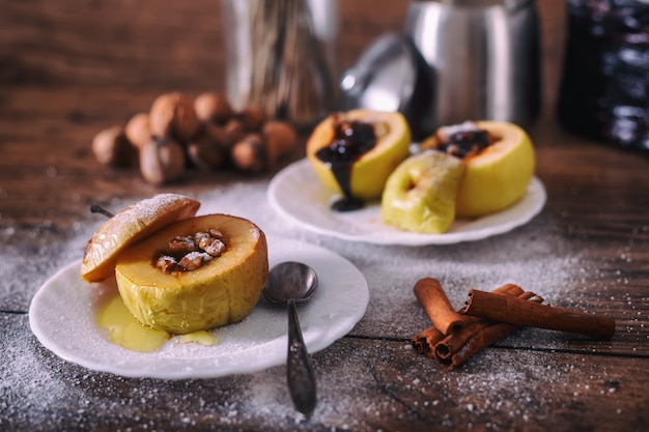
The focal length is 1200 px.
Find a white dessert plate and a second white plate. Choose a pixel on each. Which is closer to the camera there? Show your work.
White dessert plate: pixel (231, 345), depth ≈ 60.0 cm
Second white plate: pixel (367, 221), depth ≈ 75.0 cm
Depths: 60.0 < 75.0
Answer: white dessert plate
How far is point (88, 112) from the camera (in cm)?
101.6
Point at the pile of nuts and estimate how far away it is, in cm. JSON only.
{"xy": [194, 138], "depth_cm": 86.7}
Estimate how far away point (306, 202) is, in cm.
76.9
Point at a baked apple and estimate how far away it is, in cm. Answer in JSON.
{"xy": [194, 274], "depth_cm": 60.2}
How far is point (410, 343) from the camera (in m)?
0.621
